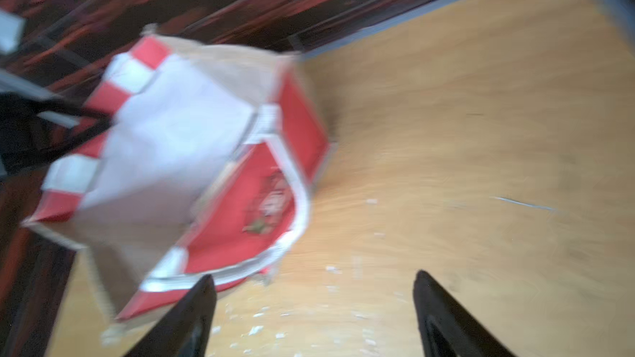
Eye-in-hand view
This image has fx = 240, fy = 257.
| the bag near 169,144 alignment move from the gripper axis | left 18.8 cm, down 5.2 cm |
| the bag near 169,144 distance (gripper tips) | 30.3 cm |
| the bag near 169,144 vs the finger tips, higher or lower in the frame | higher |
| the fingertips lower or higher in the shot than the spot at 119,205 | lower |
